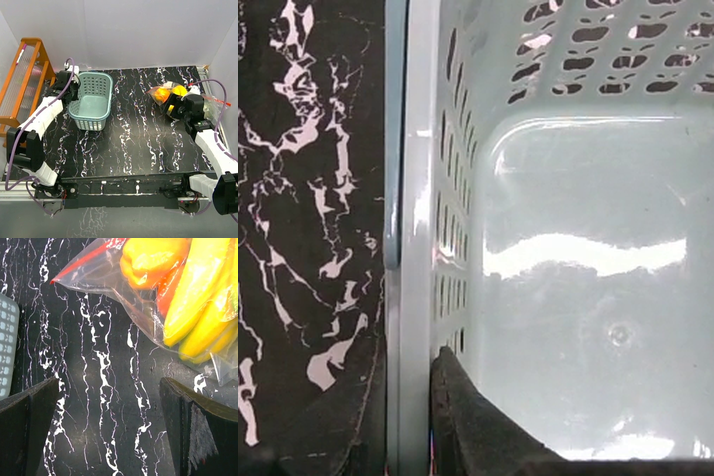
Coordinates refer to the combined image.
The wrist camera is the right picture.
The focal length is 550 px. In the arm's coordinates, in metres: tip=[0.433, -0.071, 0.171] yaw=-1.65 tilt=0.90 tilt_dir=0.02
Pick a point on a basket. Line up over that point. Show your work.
Basket: pixel (655, 30)
Going straight down, the gripper lands at: (411, 355)
Offset right in the image: about 0.084 m
Offset up in the image: about 0.118 m
Image right, in the arm's axes = (cos(yaw), sin(yaw)) = (cos(-1.65), sin(-1.65)) = (-0.079, -0.997)
Image up, in the arm's axes = (-sin(yaw), cos(yaw)) = (0.997, -0.079)
Move = offset right * image right + offset up * image up = 0.084 * (-0.079, -0.997) + 0.118 * (0.997, -0.079) = (0.111, -0.093) m
Target = tip + move = (0.433, -0.071) + (0.111, -0.093) = (0.544, -0.164) m
Length of the move = sqrt(0.111^2 + (-0.093)^2) = 0.145 m
Lined up before moving (within 0.02 m)? 0.145 >= 0.02, so no
